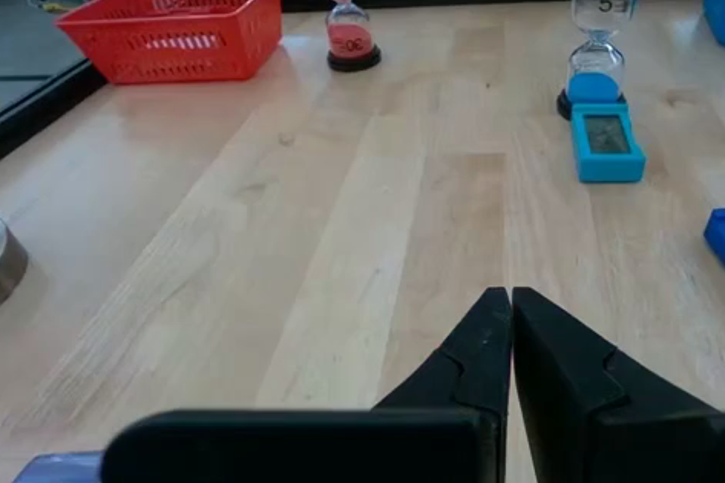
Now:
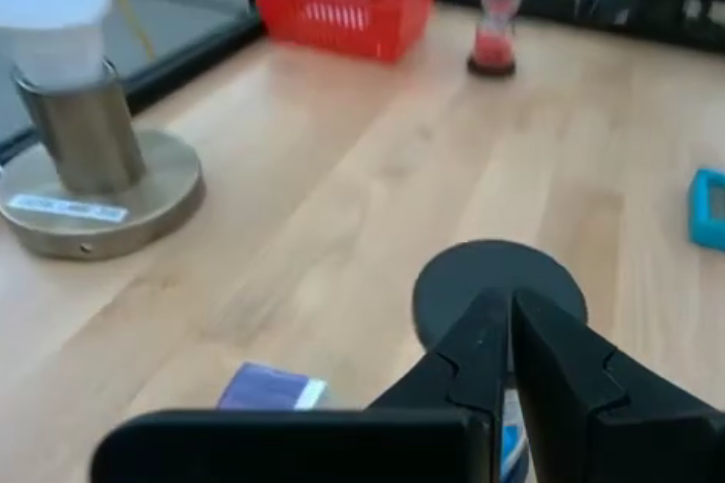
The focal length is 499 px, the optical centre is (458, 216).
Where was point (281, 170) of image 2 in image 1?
[122, 217]
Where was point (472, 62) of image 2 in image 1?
[331, 57]
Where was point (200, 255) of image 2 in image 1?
[19, 335]
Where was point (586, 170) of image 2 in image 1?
[462, 137]
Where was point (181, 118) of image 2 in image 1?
[3, 190]
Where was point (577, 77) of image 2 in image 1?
[446, 49]
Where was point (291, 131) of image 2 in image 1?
[136, 173]
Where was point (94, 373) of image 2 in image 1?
out of view
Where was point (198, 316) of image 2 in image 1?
[12, 407]
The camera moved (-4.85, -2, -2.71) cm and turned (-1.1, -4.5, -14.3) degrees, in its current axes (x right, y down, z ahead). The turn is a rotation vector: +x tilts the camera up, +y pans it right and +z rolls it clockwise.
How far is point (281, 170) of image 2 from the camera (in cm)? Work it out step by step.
Match in image 1: (122, 217)
Lens distortion: small
Corrected for the turn = (122, 217) rotated by (1.1, 4.5, 14.3) degrees = (186, 133)
Disparity in x = 186 − 281 = -95 px
Pixels from centre = 186 − 458 = -272 px
Depth = (focal length × move right − pixels from centre × move ahead) ÷ disparity = (499 × (-4.85) − (-272) × (-2.71)) ÷ (-95) = (-2420.15 − 737.12) ÷ (-95) = -3157.27 ÷ (-95) = 33.2 cm
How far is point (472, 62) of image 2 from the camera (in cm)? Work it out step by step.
Match in image 1: (331, 57)
Lens distortion: small
Corrected for the turn = (331, 57) rotated by (1.1, 4.5, 14.3) degrees = (415, 27)
Disparity in x = 415 − 472 = -57 px
Pixels from centre = 415 − 458 = -43 px
Depth = (focal length × move right − pixels from centre × move ahead) ÷ disparity = (499 × (-4.85) − (-43) × (-2.71)) ÷ (-57) = (-2420.15 − 116.53) ÷ (-57) = -2536.68 ÷ (-57) = 44.5 cm
